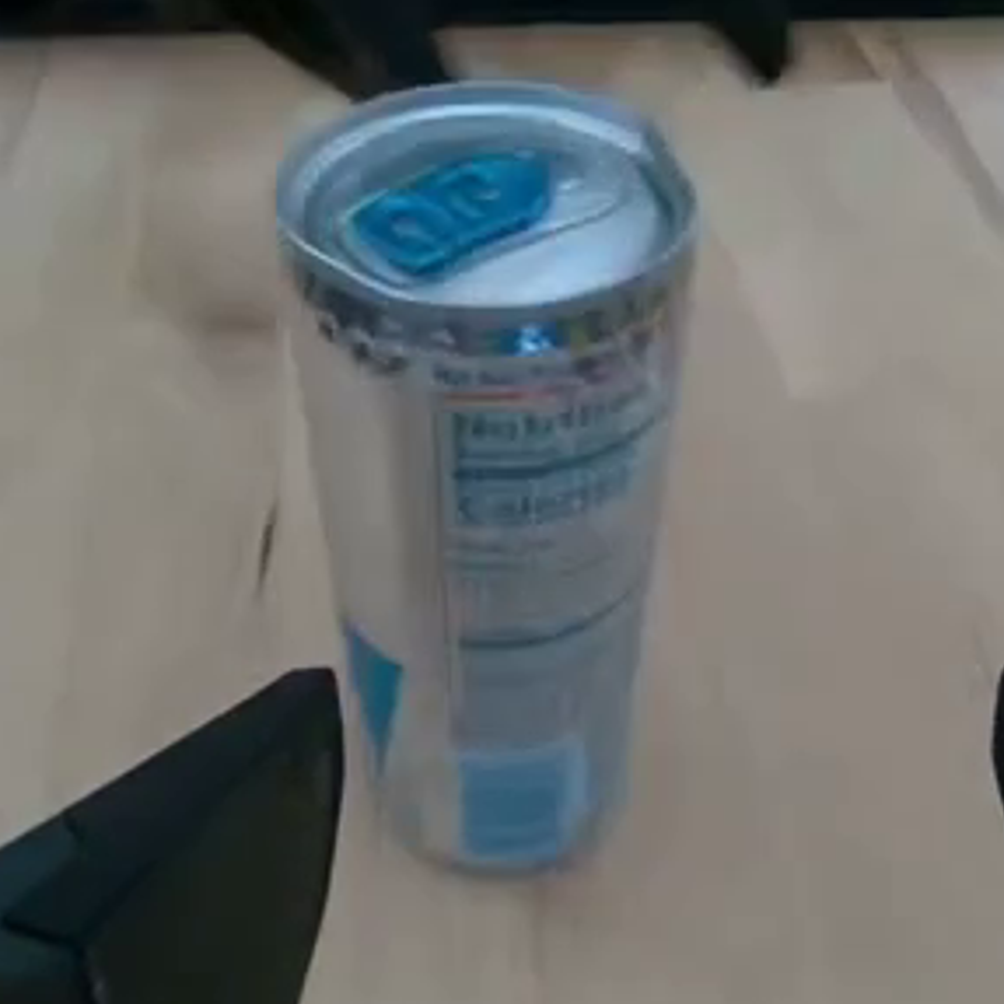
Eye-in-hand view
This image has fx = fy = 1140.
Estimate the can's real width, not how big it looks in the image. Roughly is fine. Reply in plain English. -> 0.05 meters, roughly.
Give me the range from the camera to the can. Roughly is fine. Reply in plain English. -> Looks like 0.15 meters.
